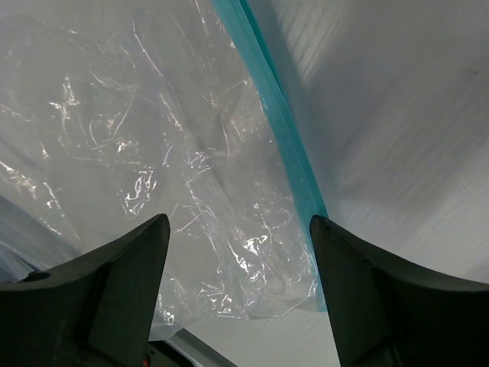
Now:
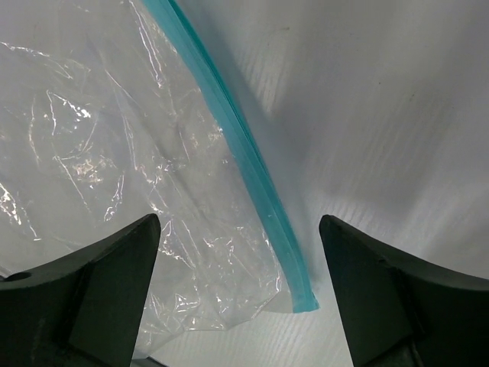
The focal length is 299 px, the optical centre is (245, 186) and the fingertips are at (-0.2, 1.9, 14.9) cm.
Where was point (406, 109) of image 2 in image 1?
out of view
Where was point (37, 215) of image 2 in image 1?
[70, 204]
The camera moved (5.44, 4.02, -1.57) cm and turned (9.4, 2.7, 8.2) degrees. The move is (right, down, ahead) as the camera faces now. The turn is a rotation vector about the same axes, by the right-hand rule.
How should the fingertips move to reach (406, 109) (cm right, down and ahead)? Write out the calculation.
Match in image 1: out of view, so can't triangulate
Depth ≈ 14.0 cm
Right of the camera = (x - centre x) · depth / focal length = (406 - 245) · 14.0 / 299 = 7.5 cm
Down from the camera = (y - centre y) · depth / focal length = (109 - 186) · 14.0 / 299 = -3.6 cm
Offset = (right, down, depth) - fingertips = (7.5, -3.6, 14.0) - (-0.2, 1.9, 14.9) = (7.7, -5.5, -0.9) cm
If I closed now, would that point be between the fingertips? no
